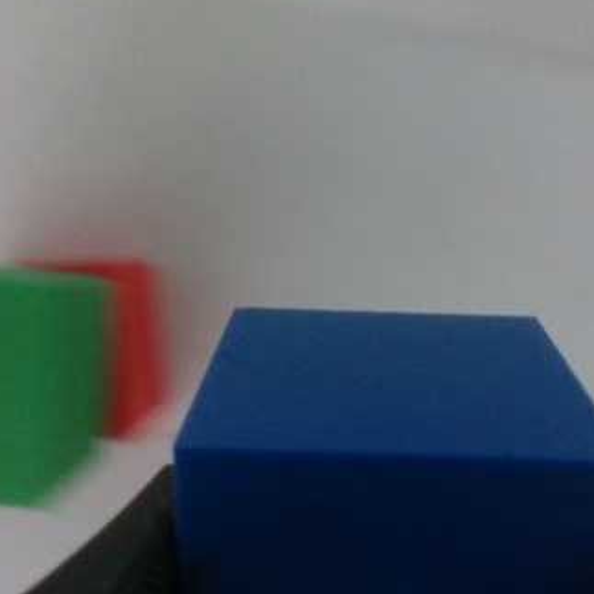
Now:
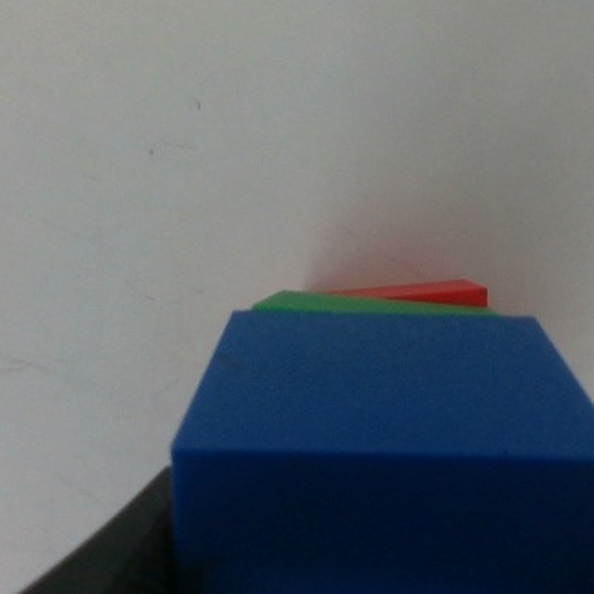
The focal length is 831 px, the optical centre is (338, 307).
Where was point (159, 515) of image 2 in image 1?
on the gripper
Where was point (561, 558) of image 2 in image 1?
on the gripper
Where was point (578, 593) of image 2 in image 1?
on the gripper
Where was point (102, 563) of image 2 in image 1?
on the gripper
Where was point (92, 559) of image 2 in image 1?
on the gripper
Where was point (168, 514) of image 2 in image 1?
on the gripper
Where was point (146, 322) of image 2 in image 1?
out of view
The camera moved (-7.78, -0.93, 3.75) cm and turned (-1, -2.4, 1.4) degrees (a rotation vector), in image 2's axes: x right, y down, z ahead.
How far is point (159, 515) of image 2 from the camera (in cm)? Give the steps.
In image 1: it moves with the camera, so can't triangulate
Depth by eye ≈ 10.0 cm
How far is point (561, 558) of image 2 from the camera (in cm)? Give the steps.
In image 1: it moves with the camera, so can't triangulate
Depth by eye ≈ 9.6 cm
